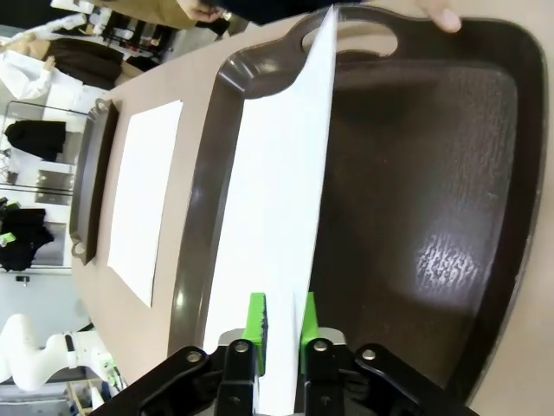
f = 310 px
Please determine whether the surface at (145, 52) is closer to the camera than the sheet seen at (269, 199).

No

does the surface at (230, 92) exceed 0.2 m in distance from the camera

Yes

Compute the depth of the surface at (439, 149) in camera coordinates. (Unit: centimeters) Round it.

About 17 cm.

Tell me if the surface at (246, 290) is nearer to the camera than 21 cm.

No

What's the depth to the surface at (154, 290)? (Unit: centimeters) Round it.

41 cm or so.

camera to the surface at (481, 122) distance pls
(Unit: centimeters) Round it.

About 15 cm from the camera.

